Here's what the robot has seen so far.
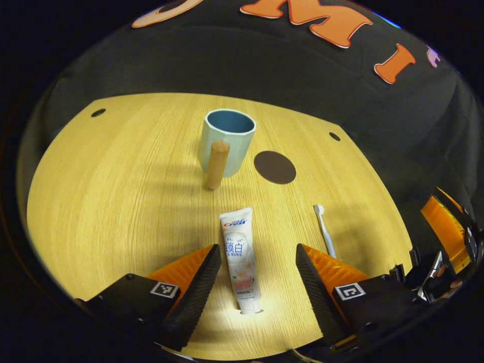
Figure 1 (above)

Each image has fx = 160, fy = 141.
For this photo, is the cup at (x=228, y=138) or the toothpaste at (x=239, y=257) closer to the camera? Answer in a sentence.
Pretty sure it's the toothpaste.
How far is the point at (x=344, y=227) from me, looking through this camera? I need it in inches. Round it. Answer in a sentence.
The point at (x=344, y=227) sits about 10 inches away.
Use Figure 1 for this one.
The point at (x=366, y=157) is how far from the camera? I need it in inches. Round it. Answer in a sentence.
That's 21 inches.
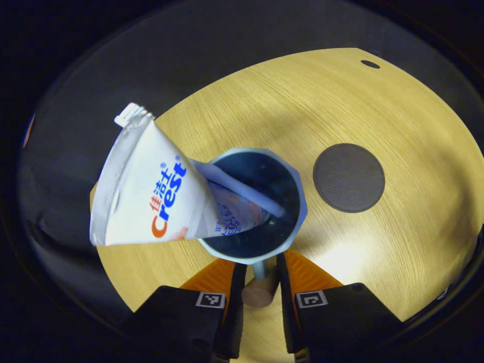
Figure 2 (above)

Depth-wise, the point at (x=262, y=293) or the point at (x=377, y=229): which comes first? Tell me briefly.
the point at (x=262, y=293)
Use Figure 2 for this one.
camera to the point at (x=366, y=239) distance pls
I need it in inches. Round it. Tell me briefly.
Somewhere near 6 inches.
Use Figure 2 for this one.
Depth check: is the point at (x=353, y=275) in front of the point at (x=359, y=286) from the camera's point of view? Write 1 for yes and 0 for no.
0
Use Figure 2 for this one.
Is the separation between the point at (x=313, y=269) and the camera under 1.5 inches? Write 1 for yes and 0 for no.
0
